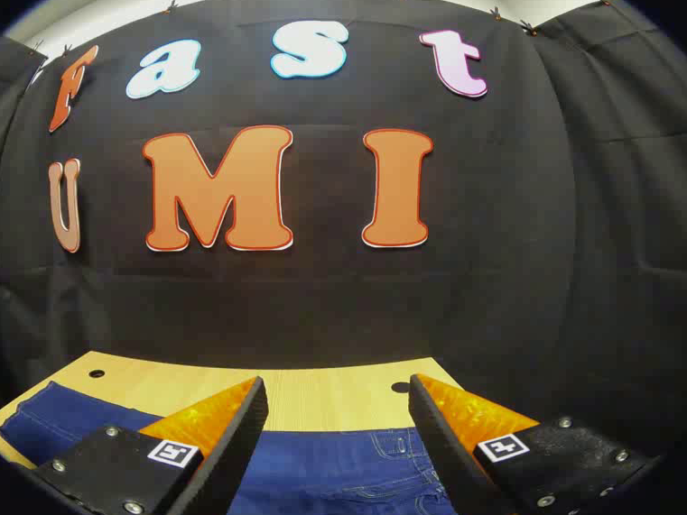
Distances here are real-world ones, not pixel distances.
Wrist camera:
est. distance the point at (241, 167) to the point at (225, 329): 17.0 inches
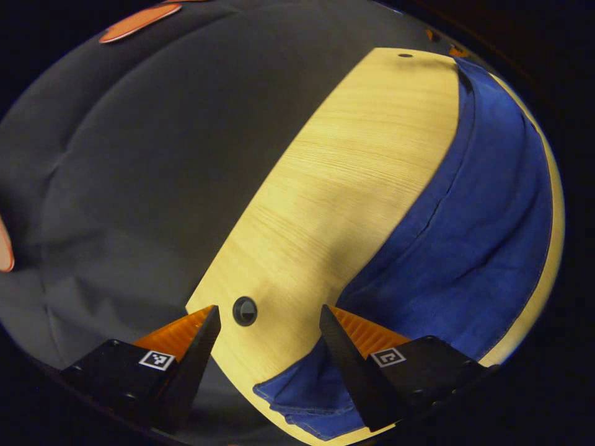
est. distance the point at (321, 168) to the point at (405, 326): 11.2 inches
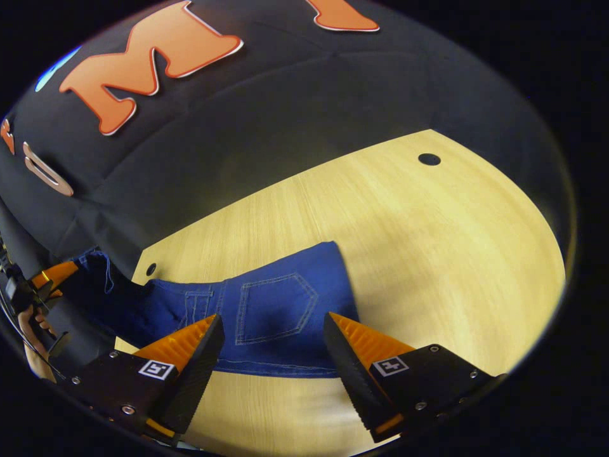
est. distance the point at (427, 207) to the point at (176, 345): 14.4 inches
